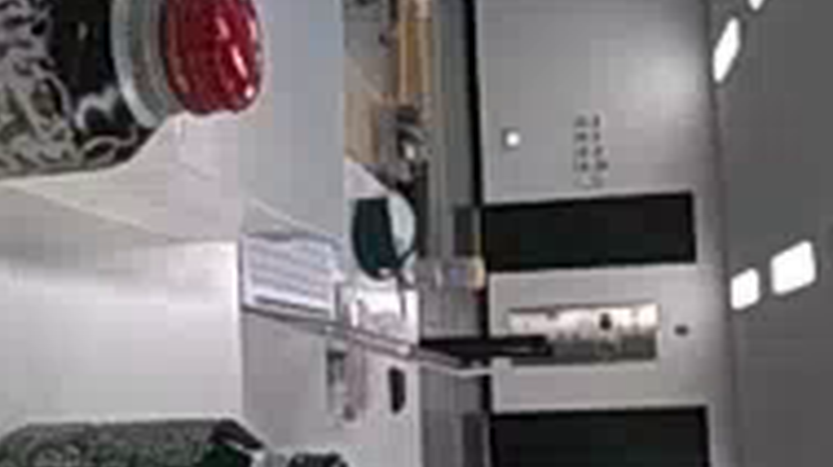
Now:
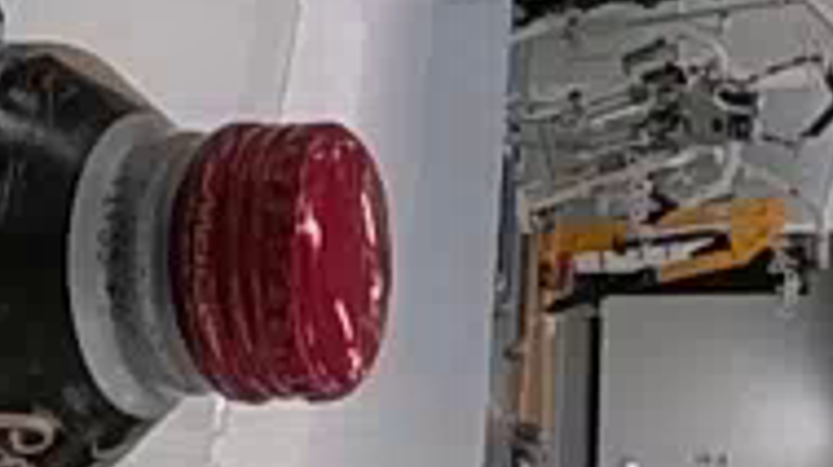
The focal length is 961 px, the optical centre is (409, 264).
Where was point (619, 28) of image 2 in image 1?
out of view
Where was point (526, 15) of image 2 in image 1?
out of view
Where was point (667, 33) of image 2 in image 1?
out of view
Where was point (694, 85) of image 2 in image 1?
out of view
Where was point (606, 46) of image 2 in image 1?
out of view
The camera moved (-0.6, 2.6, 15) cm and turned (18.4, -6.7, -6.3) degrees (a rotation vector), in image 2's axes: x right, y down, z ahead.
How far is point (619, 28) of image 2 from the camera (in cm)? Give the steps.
Same point in image 1: out of view, so can't triangulate
Depth: about 431.3 cm
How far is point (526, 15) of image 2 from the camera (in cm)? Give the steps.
Same point in image 1: out of view, so can't triangulate
Depth: about 332.8 cm
